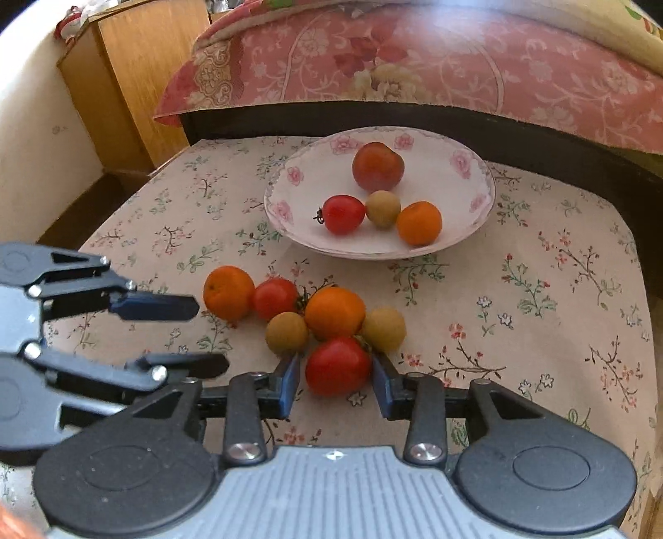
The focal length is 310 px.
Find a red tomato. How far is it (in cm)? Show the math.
Position in the image: (339, 365)
Edge pixels: (306, 378), (369, 356)
Span in the image = √((369 − 306)² + (378 − 356)²) = 67 px
Physical span ≈ 3.2 cm
Distance from the camera = focal length × physical span ÷ span in the image = 310 × 3.2 ÷ 67 = 14.8 cm
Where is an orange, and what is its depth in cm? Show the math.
Position in the image: (228, 287)
Edge pixels: (224, 320), (232, 266)
Span in the image = √((232 − 224)² + (320 − 266)²) = 55 px
Physical span ≈ 3.5 cm
Distance from the camera = focal length × physical span ÷ span in the image = 310 × 3.5 ÷ 55 = 19.7 cm
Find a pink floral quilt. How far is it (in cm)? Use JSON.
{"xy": [502, 64], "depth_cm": 19.8}
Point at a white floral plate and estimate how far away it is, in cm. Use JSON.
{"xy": [445, 175], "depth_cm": 24.9}
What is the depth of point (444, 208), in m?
0.23
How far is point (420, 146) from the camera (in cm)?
26.8
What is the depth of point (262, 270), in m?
0.23
